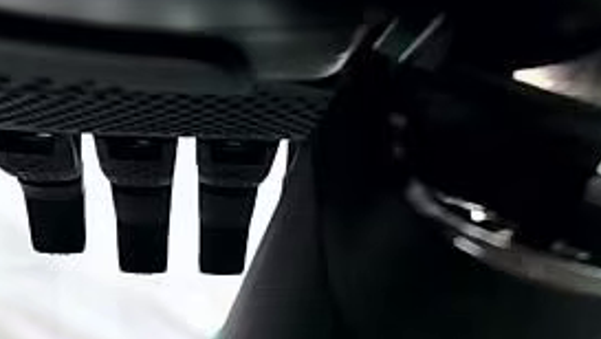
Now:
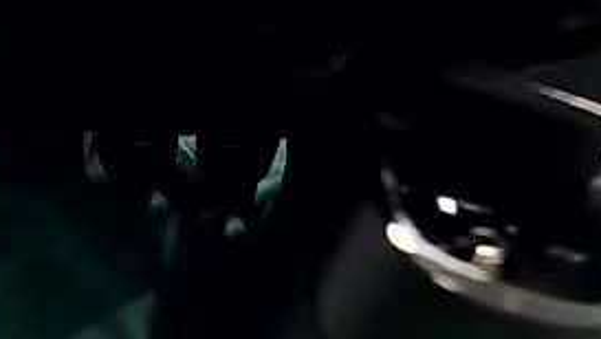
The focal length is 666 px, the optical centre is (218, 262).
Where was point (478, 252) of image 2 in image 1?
on the gripper
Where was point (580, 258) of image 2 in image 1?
on the gripper
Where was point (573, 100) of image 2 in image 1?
on the gripper
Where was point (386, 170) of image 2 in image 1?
on the gripper
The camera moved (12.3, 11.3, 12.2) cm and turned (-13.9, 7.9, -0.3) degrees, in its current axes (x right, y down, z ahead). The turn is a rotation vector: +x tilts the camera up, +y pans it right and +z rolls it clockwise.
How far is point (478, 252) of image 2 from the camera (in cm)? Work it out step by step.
In image 1: it moves with the camera, so can't triangulate
Depth by eye ≈ 5.6 cm
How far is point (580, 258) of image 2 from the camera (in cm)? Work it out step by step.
In image 1: it moves with the camera, so can't triangulate
Depth by eye ≈ 5.9 cm
